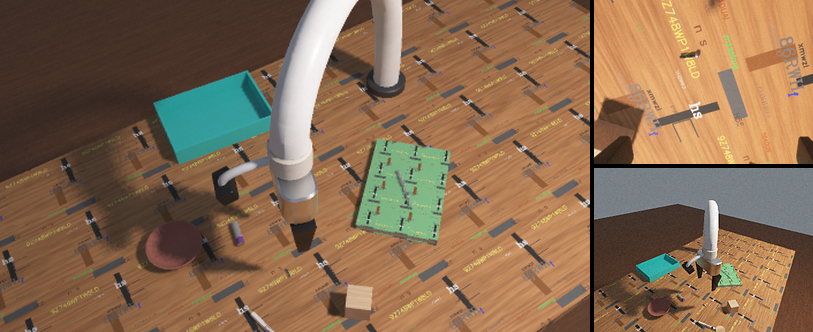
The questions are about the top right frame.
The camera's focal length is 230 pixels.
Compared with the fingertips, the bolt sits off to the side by 3.1 cm left.
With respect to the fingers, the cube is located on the left.
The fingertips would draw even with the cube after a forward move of 7.3 cm.
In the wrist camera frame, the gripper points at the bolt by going up.
